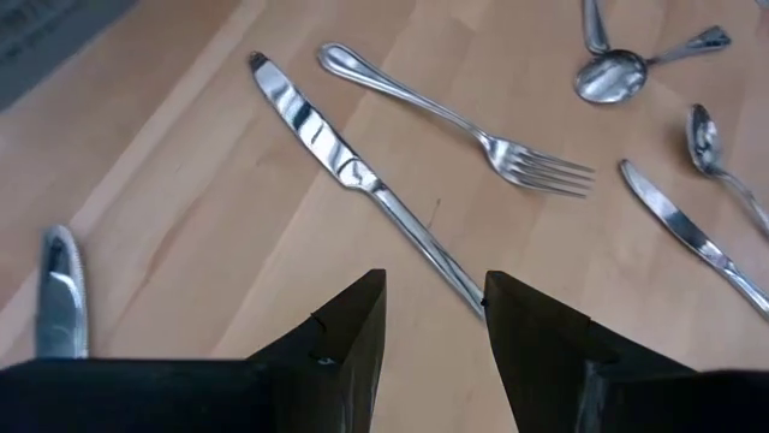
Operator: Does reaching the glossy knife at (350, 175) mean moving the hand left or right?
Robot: left
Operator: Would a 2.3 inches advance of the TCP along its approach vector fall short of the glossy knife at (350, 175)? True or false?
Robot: true
